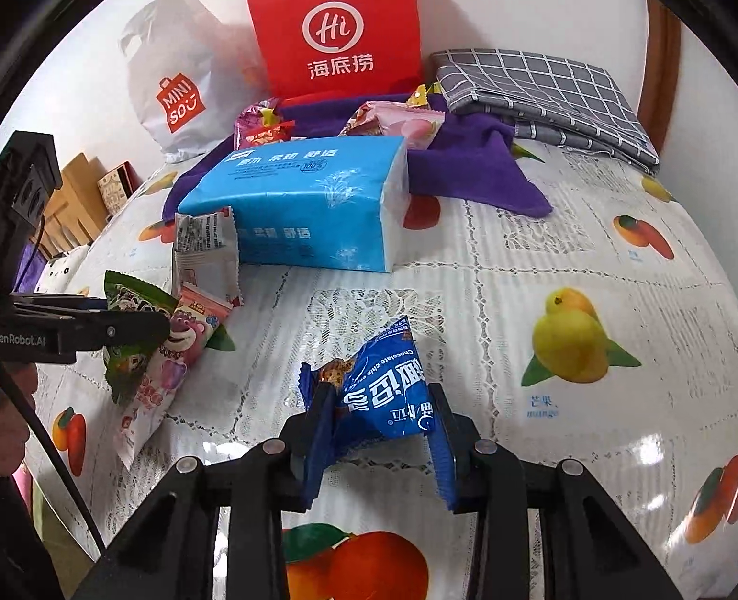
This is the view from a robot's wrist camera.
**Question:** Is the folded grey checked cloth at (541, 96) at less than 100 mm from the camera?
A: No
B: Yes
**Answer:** A

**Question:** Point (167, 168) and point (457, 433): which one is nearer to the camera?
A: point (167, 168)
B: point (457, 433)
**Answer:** B

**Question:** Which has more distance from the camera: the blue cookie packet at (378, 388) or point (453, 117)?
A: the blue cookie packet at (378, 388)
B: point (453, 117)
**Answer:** B

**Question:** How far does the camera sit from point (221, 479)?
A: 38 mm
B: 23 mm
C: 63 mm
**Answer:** C

